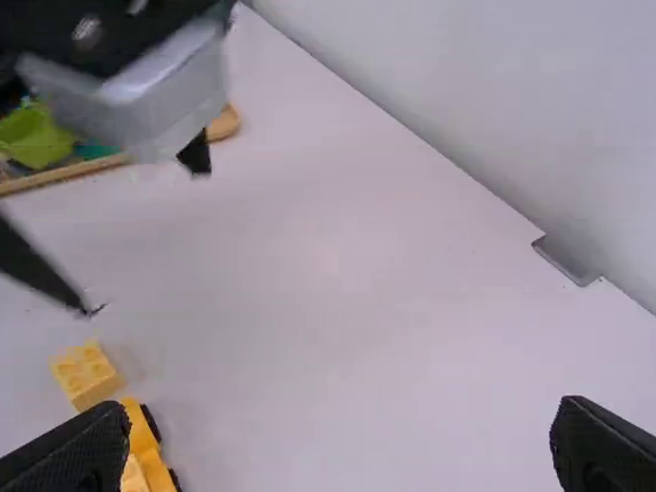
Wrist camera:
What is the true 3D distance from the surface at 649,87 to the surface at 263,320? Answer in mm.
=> 362
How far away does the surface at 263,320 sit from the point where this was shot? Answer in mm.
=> 362
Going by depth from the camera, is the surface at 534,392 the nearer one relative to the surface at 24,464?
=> no
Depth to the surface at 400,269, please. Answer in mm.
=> 409
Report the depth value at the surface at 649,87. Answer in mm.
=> 351
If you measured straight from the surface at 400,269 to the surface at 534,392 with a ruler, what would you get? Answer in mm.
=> 150
